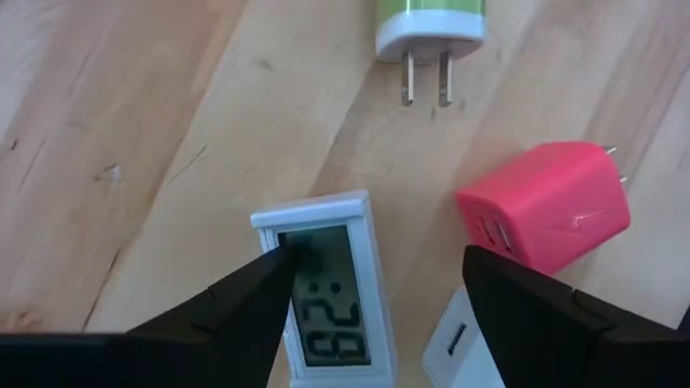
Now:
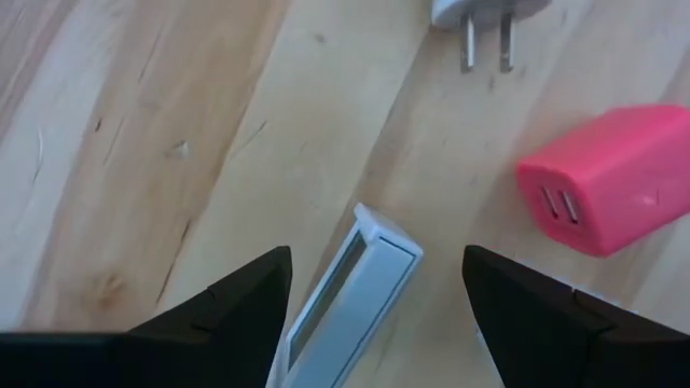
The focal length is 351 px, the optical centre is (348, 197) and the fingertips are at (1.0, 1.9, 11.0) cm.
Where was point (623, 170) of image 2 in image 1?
[550, 203]
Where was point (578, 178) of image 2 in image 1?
[509, 210]
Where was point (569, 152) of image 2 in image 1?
[502, 185]
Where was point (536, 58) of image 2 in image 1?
[474, 93]
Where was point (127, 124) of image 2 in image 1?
[50, 145]
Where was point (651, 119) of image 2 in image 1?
[574, 156]
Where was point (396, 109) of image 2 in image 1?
[341, 137]
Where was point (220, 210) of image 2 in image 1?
[154, 239]
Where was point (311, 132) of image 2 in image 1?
[254, 157]
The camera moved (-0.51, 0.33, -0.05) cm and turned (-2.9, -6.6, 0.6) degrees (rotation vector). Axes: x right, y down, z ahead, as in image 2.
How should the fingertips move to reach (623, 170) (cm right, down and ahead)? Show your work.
Same point in image 1: (550, 203)
Lens distortion: small, but the point shifts too little to triangulate reliably
Depth ≈ 9.4 cm
Right of the camera = (x − centre x) × depth ÷ focal length = (623 − 348) × 9.4 ÷ 351 = 7.4 cm
Down from the camera = (y − centre y) × depth ÷ focal length = (170 − 197) × 9.4 ÷ 351 = -0.7 cm
From the fingertips = (right, down, depth) − fingertips = (7.4, -0.7, 9.4) − (1.0, 1.9, 11.0) = (6.4, -2.6, -1.6) cm
Is that point where the fingertips would close? no
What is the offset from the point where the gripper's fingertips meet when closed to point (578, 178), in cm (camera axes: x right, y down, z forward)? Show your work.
Same point in image 1: (509, 210)
Lens distortion: small, but the point shifts too little to triangulate reliably
Depth ≈ 9.5 cm
Right of the camera = (x − centre x) × depth ÷ focal length = (578 − 348) × 9.5 ÷ 351 = 6.2 cm
Down from the camera = (y − centre y) × depth ÷ focal length = (178 − 197) × 9.5 ÷ 351 = -0.5 cm
From the fingertips = (right, down, depth) − fingertips = (6.2, -0.5, 9.5) − (1.0, 1.9, 11.0) = (5.2, -2.4, -1.5) cm
Is that point where the fingertips would close? no
